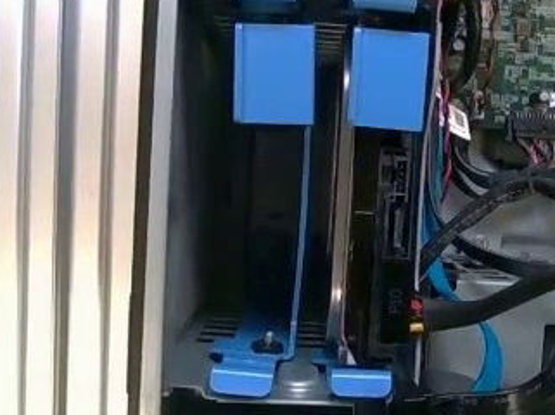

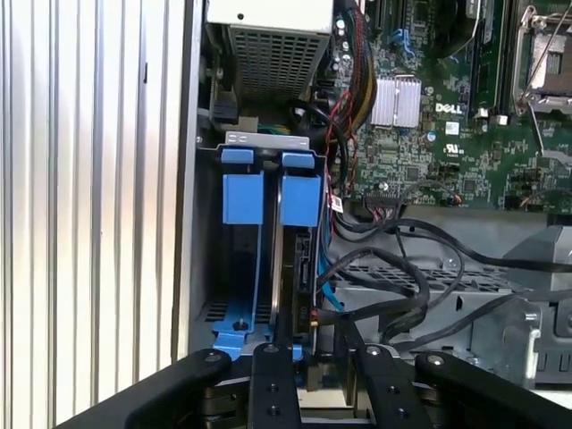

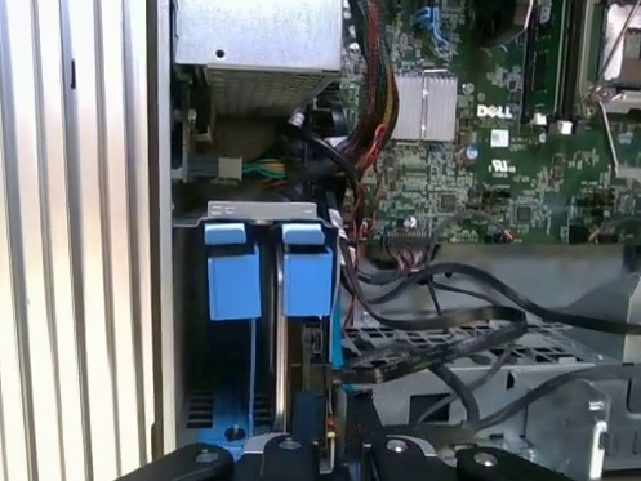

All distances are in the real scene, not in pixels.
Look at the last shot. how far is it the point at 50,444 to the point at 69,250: The distance is about 0.137 m.
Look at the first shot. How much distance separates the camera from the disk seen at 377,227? I'd estimate 0.188 m.
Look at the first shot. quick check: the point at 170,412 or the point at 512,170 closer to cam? the point at 170,412
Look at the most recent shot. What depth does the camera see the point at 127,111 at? Estimated at 0.331 m.
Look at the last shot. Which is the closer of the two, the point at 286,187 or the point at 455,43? The point at 286,187, by the look of it.
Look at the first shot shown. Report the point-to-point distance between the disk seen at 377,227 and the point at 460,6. Close to 0.120 m.
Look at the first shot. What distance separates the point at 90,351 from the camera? Approximately 0.336 m.
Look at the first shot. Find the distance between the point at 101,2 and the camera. Estimated at 0.333 m.
